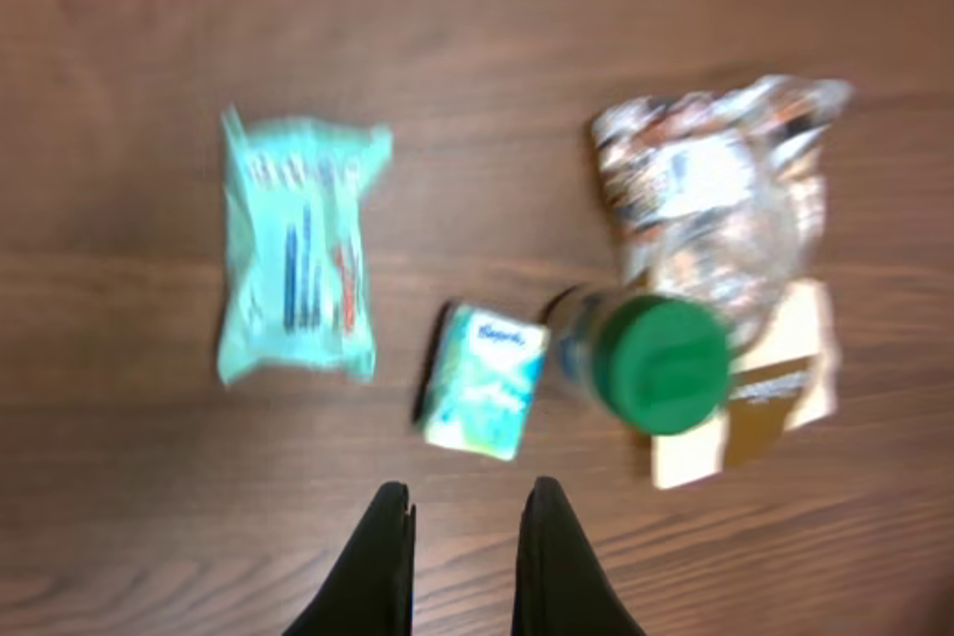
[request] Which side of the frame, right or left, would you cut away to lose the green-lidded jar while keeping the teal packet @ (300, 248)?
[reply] Right
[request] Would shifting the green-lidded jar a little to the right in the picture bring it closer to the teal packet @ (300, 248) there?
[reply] No
